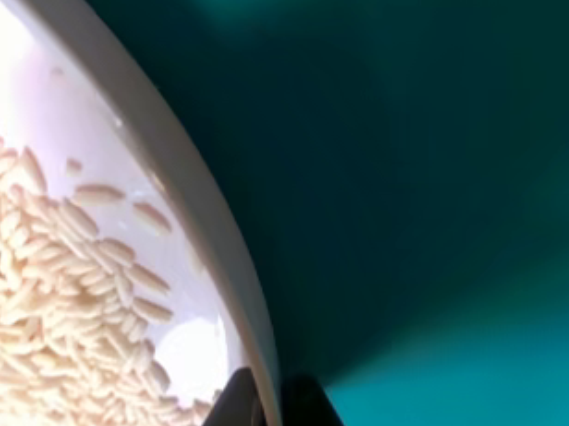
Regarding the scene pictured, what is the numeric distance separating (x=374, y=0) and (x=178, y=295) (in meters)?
0.05

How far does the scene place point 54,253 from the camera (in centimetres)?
8.6

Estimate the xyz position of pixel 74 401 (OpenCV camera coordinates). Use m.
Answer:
(-0.036, 0.032, 0.103)

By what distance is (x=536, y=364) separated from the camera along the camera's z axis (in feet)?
0.30

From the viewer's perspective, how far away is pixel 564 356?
0.09 m

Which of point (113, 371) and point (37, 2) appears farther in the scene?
point (113, 371)

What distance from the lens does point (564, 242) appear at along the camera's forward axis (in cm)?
7.9

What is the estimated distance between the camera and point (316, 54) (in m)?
0.07

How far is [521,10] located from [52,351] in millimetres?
83

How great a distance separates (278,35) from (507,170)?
0.107 feet

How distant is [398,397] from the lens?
103 millimetres

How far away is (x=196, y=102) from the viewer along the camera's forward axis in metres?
0.07

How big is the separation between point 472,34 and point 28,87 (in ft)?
0.17

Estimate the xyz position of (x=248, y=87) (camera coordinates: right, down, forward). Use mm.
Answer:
(-5, -16, 75)

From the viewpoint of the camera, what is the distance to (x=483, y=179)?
2.99 inches

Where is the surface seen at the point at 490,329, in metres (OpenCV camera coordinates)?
(0.031, 0.017, 0.090)

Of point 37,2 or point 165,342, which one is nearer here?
point 37,2

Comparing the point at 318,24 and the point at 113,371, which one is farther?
the point at 113,371

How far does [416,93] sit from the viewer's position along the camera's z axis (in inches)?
2.81

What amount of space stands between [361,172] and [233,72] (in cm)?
2.1
